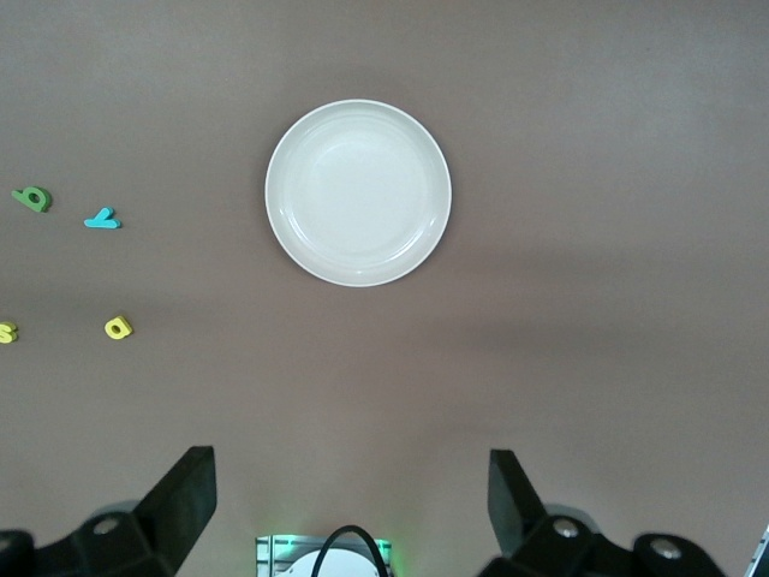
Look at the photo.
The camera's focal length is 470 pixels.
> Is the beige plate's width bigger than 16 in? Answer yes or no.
no
